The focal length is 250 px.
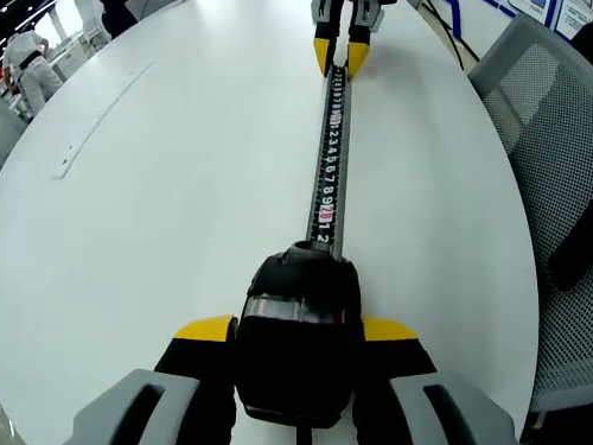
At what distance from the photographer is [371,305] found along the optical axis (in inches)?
6.30

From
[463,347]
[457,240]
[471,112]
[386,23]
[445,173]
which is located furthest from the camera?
[386,23]

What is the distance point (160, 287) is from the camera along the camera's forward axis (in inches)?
6.95

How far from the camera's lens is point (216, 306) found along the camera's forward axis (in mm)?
168

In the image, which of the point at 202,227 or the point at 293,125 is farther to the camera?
the point at 293,125

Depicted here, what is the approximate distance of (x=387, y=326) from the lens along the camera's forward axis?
0.096 meters

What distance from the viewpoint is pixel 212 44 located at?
0.382 meters

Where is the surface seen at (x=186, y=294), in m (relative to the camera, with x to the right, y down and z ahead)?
(-0.084, 0.056, 0.173)

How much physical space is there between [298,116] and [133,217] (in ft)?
0.652

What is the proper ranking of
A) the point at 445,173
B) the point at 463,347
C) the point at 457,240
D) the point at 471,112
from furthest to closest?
the point at 471,112 → the point at 445,173 → the point at 457,240 → the point at 463,347

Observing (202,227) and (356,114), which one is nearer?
(202,227)

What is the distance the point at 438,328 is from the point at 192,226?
208 mm

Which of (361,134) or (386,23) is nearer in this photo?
(361,134)

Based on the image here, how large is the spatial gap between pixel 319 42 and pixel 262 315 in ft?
0.976

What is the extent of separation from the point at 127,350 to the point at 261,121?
0.257m

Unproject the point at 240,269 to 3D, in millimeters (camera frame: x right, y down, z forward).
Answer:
(-42, 35, 179)

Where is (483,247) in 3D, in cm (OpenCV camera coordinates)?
(15.5, 2.4, 16.6)

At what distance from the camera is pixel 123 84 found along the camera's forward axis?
1.192 ft

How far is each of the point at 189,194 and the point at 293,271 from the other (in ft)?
0.544

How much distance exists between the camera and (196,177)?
0.222 metres

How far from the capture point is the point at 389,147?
217 millimetres

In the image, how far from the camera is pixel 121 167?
0.244 meters

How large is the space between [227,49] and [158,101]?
16.5 cm
